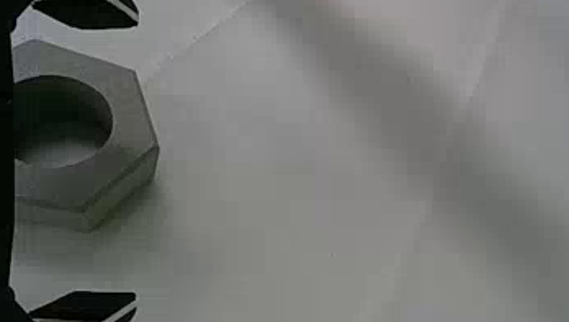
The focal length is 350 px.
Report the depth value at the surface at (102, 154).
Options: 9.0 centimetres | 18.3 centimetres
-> 18.3 centimetres
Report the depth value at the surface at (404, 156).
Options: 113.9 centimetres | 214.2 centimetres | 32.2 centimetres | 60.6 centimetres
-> 32.2 centimetres
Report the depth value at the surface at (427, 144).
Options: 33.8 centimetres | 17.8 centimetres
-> 33.8 centimetres
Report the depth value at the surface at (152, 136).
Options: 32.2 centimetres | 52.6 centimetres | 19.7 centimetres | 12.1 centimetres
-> 19.7 centimetres
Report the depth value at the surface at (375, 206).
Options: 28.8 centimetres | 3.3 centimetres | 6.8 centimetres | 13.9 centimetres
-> 28.8 centimetres
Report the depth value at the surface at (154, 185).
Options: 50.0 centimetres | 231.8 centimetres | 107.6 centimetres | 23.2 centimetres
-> 23.2 centimetres
